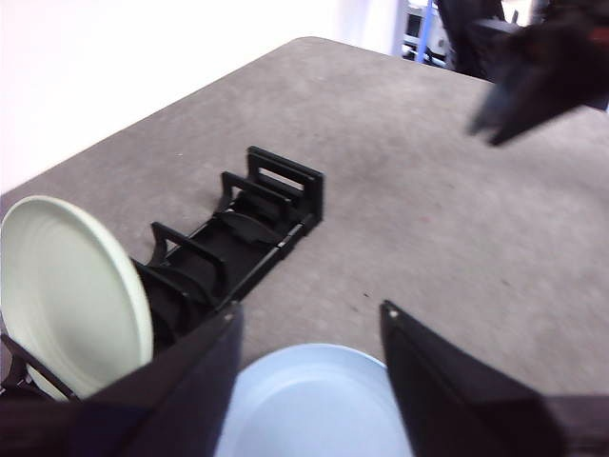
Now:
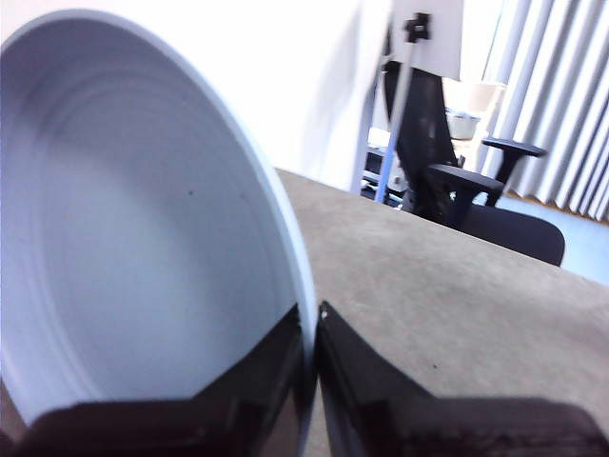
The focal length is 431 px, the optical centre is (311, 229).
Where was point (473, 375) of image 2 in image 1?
[484, 192]
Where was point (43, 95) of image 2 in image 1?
out of view
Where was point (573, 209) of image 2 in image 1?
out of view
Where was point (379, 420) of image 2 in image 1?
on the gripper
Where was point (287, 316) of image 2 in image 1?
on the gripper
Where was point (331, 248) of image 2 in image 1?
[369, 105]
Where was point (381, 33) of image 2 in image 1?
out of view
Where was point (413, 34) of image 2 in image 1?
out of view
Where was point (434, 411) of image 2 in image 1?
on the gripper
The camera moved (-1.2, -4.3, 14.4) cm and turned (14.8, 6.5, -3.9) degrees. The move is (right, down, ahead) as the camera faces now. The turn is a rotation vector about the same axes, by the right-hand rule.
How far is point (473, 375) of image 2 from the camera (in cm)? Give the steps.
In image 1: (484, 192)
Lens distortion: small
With the camera's turn undone = (484, 192) rotated by (-14.8, -6.5, 3.9) degrees = (430, 314)
Disparity in y = 314 - 375 = -61 px
Pixels from centre = 314 - 229 = 85 px
Depth = (focal length * move down - pixels from centre * move ahead) / disparity = (431 * (-4.3) - 85 * 14.4) / (-61) = (-1853.3 - 1224) / (-61) = -3077.3 / (-61) = 50.4 cm
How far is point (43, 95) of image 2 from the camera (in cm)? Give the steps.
In image 1: out of view, so can't triangulate
Estimated depth ~ 16.8 cm
